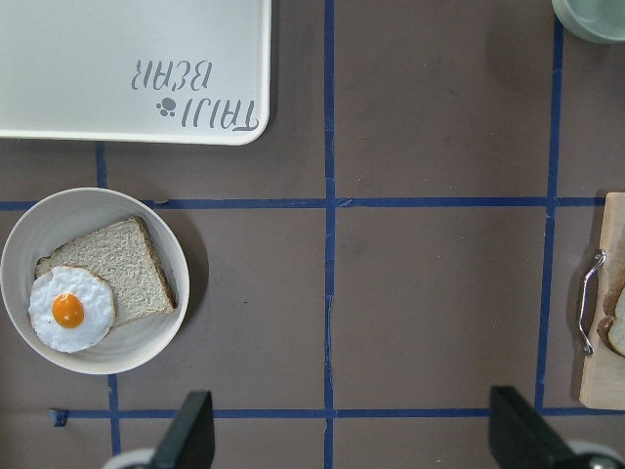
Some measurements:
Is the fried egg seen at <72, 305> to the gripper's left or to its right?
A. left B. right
A. left
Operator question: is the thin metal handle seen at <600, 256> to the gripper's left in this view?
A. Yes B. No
B. No
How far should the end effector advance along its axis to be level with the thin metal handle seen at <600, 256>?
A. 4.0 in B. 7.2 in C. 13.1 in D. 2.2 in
C. 13.1 in
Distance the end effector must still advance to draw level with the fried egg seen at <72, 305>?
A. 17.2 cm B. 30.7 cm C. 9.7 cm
B. 30.7 cm
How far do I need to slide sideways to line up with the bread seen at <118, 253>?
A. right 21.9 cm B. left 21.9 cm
B. left 21.9 cm
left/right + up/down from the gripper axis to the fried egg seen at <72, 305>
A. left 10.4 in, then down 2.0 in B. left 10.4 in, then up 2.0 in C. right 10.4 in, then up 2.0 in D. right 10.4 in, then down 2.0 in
A. left 10.4 in, then down 2.0 in
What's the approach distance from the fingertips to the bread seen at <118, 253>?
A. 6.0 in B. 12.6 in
B. 12.6 in
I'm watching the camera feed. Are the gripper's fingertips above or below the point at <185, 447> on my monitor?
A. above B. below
A. above
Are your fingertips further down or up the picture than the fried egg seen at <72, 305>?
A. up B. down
B. down
